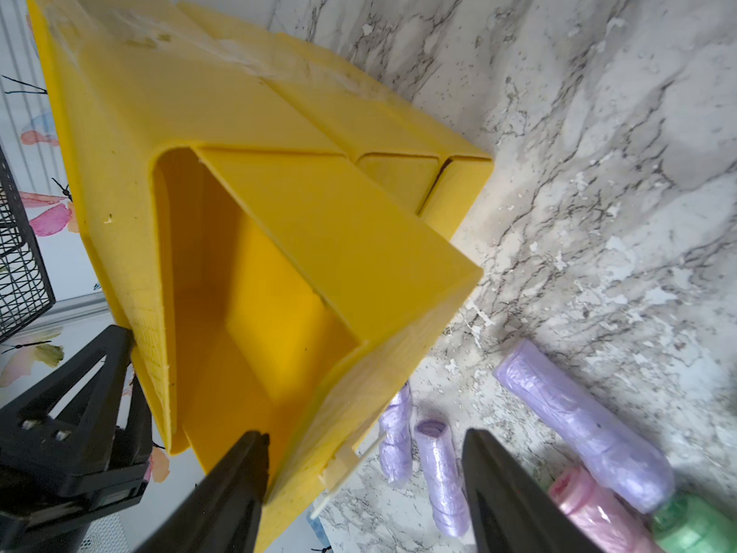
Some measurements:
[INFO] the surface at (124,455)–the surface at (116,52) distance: 8.5 inches.
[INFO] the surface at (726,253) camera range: 6.7 inches.
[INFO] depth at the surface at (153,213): 3.4 inches.
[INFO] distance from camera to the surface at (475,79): 9.3 inches.
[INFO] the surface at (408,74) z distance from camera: 10.7 inches.
